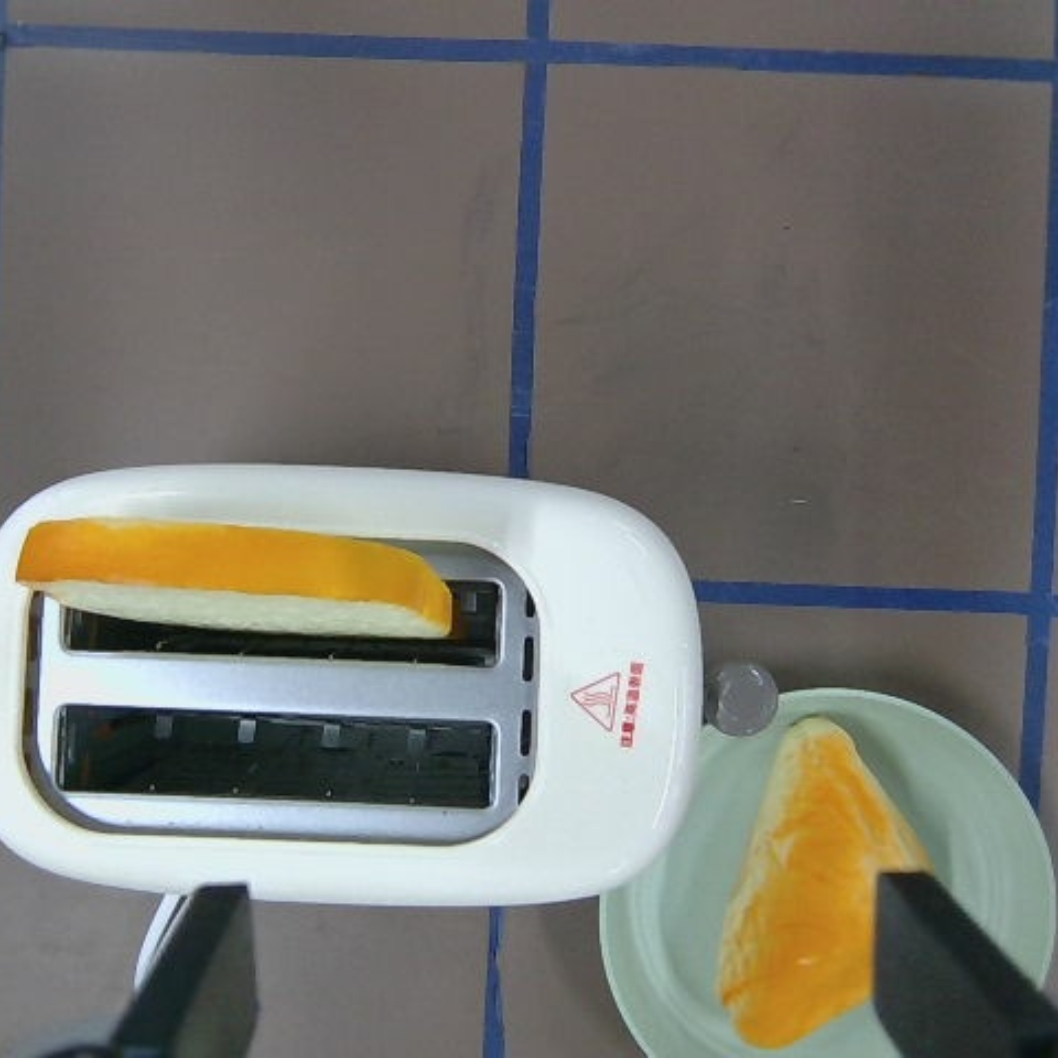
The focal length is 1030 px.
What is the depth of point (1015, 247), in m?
0.461
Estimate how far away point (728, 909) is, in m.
0.459
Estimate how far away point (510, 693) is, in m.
0.306
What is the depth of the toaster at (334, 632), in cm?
30.3
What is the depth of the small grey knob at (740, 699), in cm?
32.5
